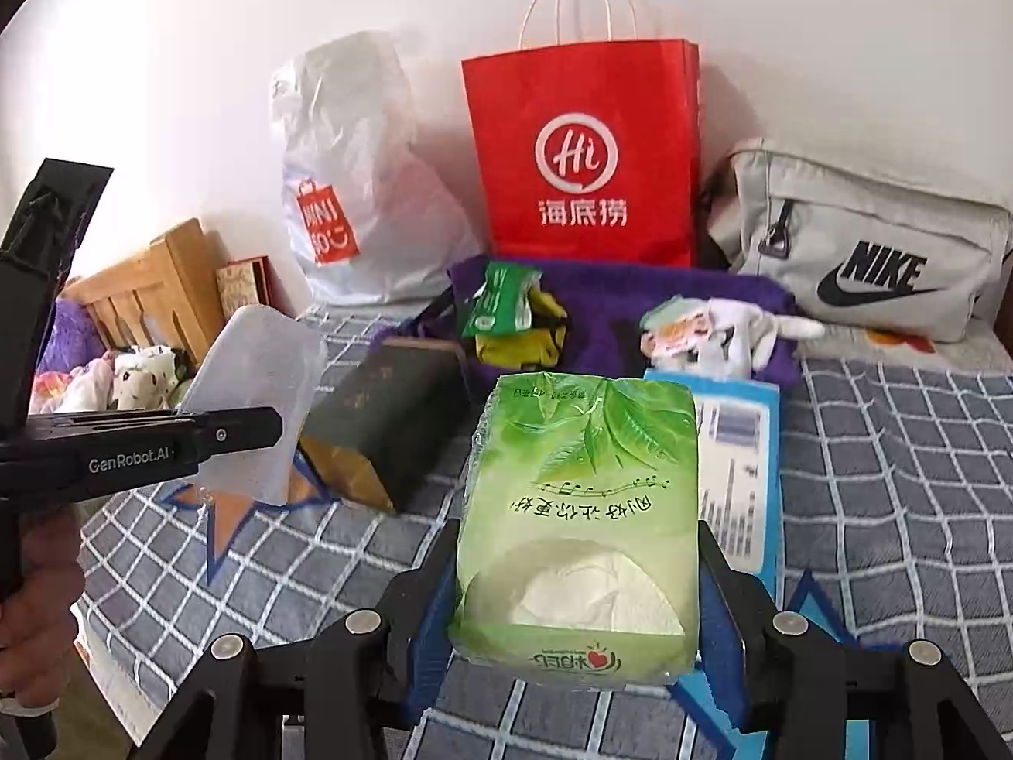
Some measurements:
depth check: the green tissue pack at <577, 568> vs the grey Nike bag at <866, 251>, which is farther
The grey Nike bag
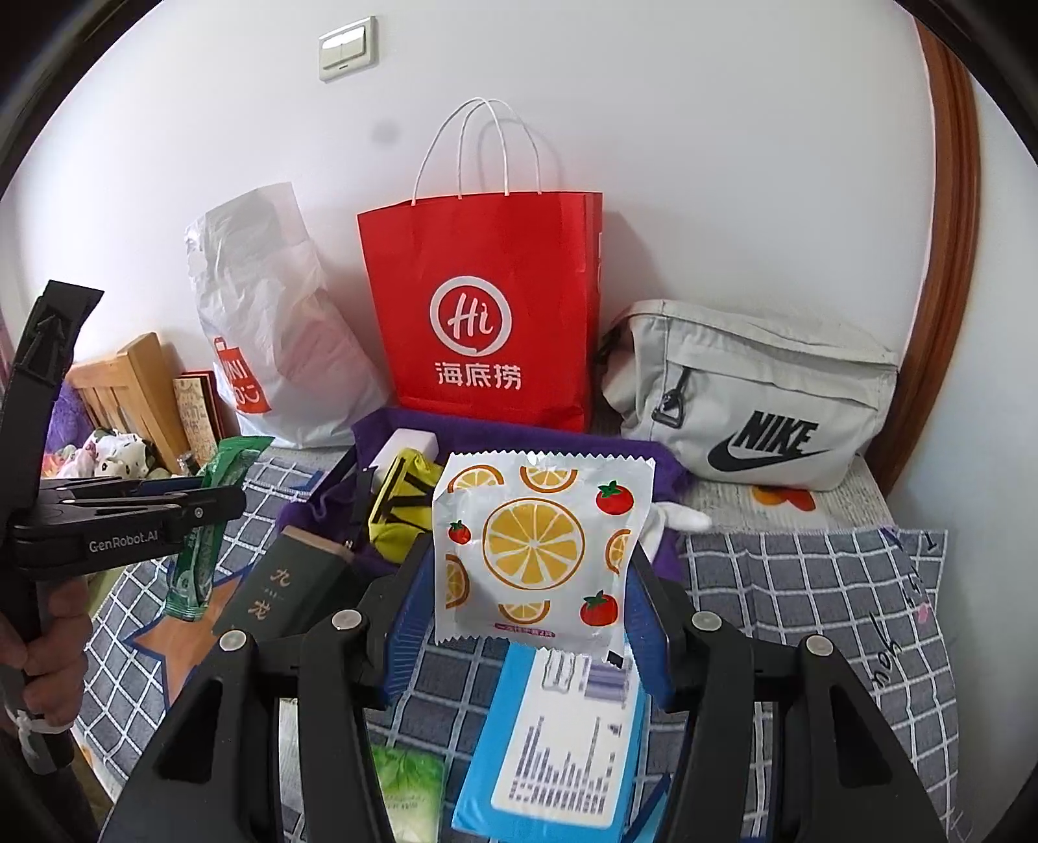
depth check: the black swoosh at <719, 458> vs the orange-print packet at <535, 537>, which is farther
The black swoosh
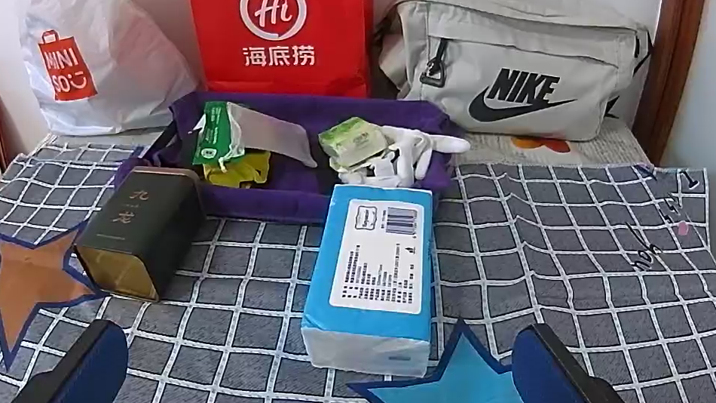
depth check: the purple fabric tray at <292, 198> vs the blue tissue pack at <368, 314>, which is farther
The purple fabric tray
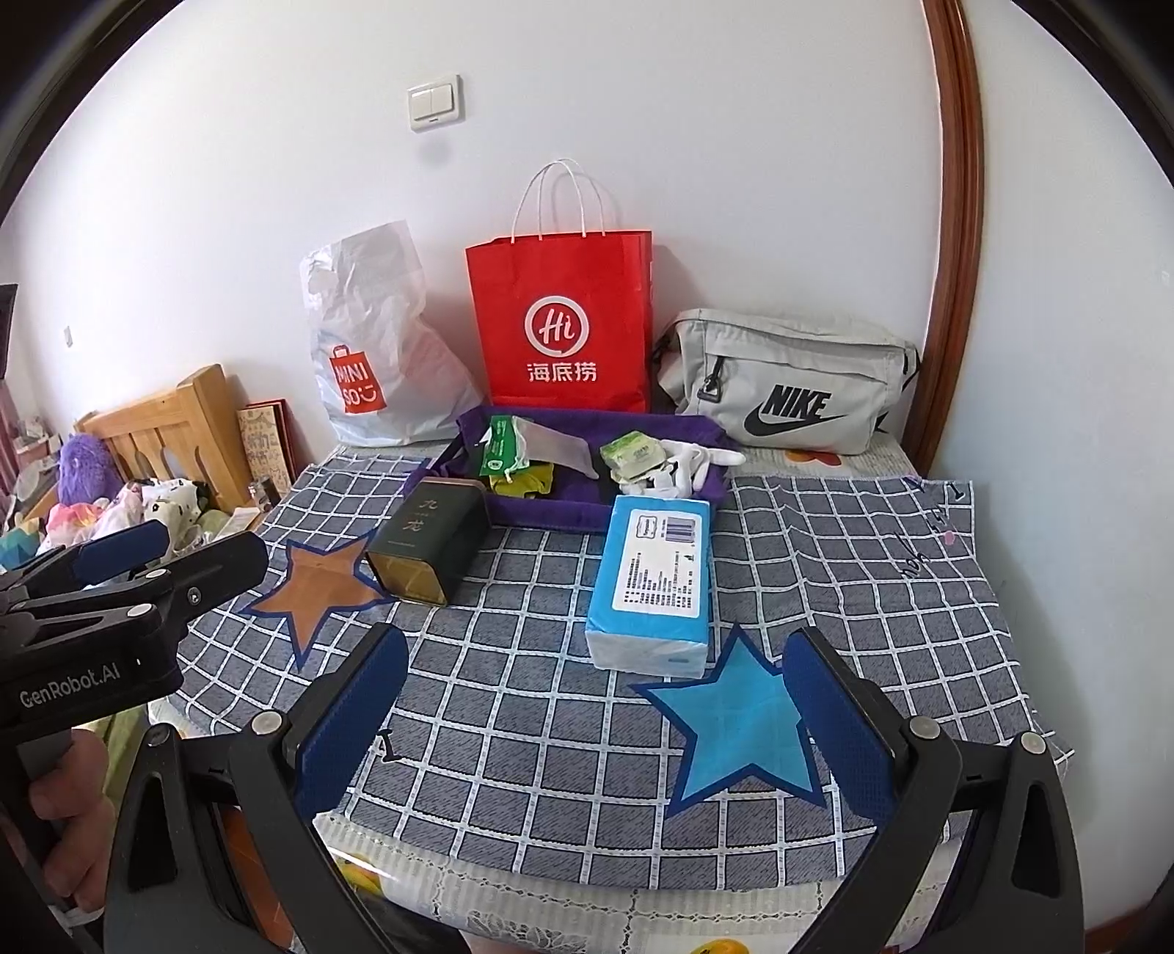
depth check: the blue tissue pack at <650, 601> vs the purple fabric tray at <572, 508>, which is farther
The purple fabric tray
